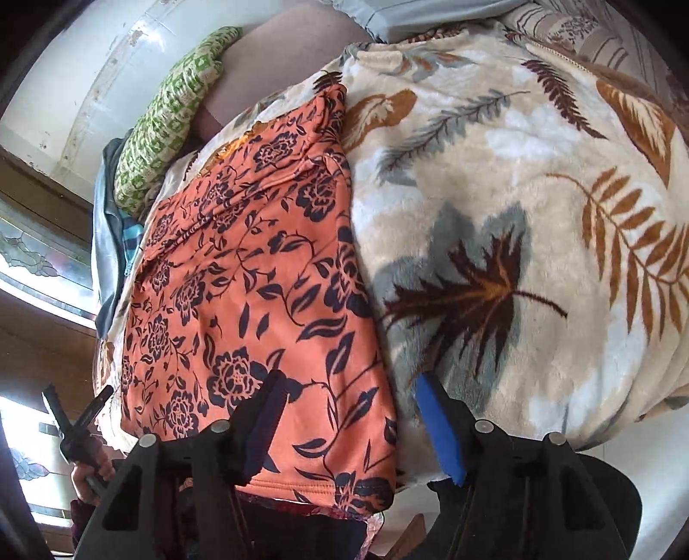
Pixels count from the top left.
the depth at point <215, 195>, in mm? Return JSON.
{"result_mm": 344}
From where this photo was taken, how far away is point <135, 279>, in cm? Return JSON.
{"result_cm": 38.8}
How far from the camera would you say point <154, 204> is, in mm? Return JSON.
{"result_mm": 531}
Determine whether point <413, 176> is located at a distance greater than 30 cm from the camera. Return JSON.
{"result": false}
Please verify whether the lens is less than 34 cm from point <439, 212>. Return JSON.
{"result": true}
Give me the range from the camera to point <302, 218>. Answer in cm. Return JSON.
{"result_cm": 24.7}
